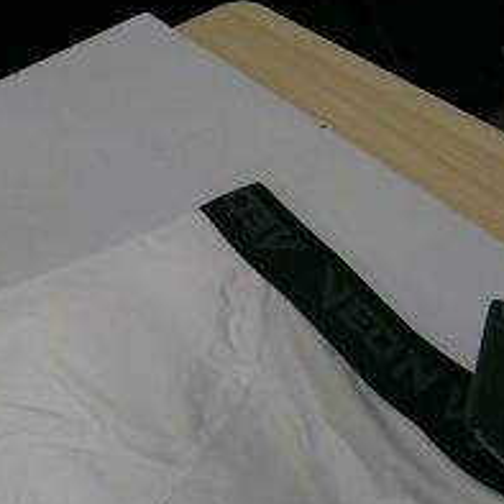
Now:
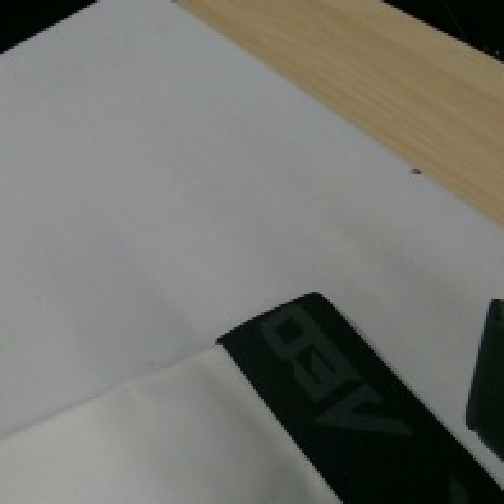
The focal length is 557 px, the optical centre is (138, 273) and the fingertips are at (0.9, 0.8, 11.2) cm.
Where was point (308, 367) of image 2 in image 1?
[251, 220]
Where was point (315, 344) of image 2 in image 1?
[256, 208]
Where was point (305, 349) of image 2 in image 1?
[249, 210]
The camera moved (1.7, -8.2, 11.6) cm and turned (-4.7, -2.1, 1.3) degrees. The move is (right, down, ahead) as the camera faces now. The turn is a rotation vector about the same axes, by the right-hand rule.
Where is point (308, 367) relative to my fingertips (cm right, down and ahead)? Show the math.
Same point in image 1: (251, 220)
Lens distortion: small
Corrected for the turn = (251, 220) rotated by (4.7, 2.1, -1.3) degrees = (272, 170)
Parallax in y = 170 - 367 = -197 px
Pixels from centre = 170 - 273 = -103 px
Depth = (focal length · move down - pixels from centre · move ahead) / parallax = (557 · (-8.2) - (-103) · 11.6) / (-197) = (-4567.4 - (-1194.8)) / (-197) = -3372.6 / (-197) = 17.1 cm
Right of the camera = (x - centre x) · depth / focal length = (308 - 138) · 17.1 / 557 = 5.2 cm
Down from the camera = (y - centre y) · depth / focal length = (367 - 273) · 17.1 / 557 = 2.9 cm
Offset = (right, down, depth) - fingertips = (5.2, 2.9, 17.1) - (0.9, 0.8, 11.2) = (4.3, 2.1, 5.9) cm
Would closing now pinch that exact spot? no
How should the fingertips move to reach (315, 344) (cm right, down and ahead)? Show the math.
Same point in image 1: (256, 208)
Lens distortion: small
Corrected for the turn = (256, 208) rotated by (4.7, 2.1, -1.3) degrees = (277, 157)
Parallax in y = 157 - 344 = -187 px
Pixels from centre = 157 - 273 = -116 px
Depth = (focal length · move down - pixels from centre · move ahead) / parallax = (557 · (-8.2) - (-116) · 11.6) / (-187) = (-4567.4 - (-1345.6)) / (-187) = -3221.8 / (-187) = 17.2 cm
Right of the camera = (x - centre x) · depth / focal length = (315 - 138) · 17.2 / 557 = 5.5 cm
Down from the camera = (y - centre y) · depth / focal length = (344 - 273) · 17.2 / 557 = 2.2 cm
Offset = (right, down, depth) - fingertips = (5.5, 2.2, 17.2) - (0.9, 0.8, 11.2) = (4.6, 1.4, 6.0) cm
Would closing now pinch that exact spot? no
